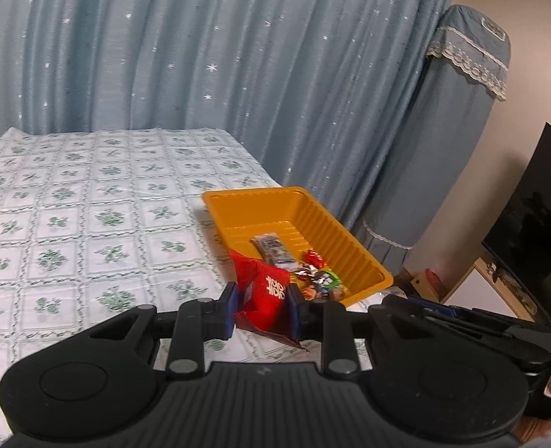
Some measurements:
how far apart the point at (437, 178) and the floral-clothed table at (88, 211)
Round it. Tell me briefly.
Looks like 136 centimetres.

what depth is the point at (432, 184) at
Round it. Tell me briefly.
It's about 117 centimetres away.

Which of the two, the point at (348, 71) or the floral-clothed table at (88, 211), is further from the camera? Tell me briefly.
The point at (348, 71) is the more distant one.

How far are the point at (55, 164) and the point at (85, 259) from each other? Round it. Tell me briefly.
Roughly 34 centimetres.

